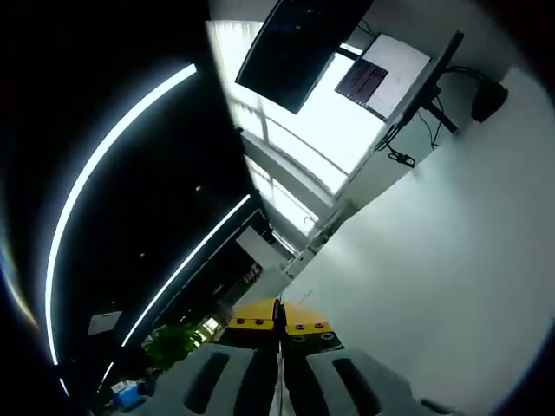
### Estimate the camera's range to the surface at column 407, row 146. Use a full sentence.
The surface at column 407, row 146 appears at a camera distance of 3.4ft.

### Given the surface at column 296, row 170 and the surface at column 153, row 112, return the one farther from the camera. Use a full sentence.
Of the surface at column 296, row 170 and the surface at column 153, row 112, the one sitting further away is the surface at column 296, row 170.

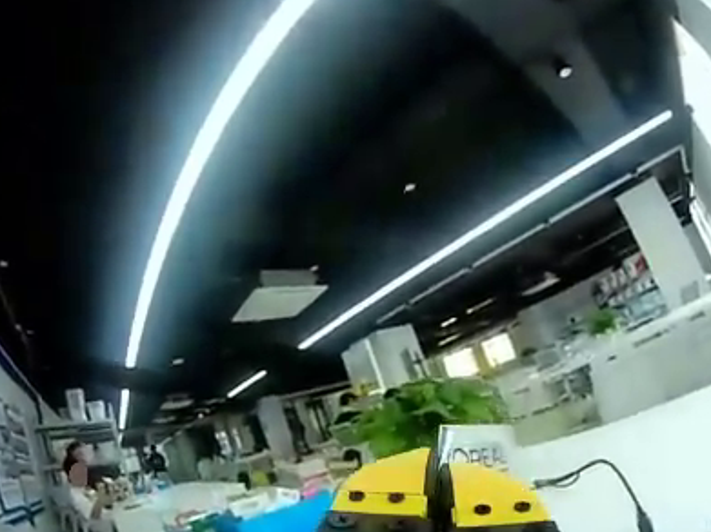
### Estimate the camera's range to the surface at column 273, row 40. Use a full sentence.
The surface at column 273, row 40 appears at a camera distance of 5.1ft.

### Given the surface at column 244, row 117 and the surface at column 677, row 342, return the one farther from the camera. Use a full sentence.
Of the surface at column 244, row 117 and the surface at column 677, row 342, the one sitting further away is the surface at column 244, row 117.

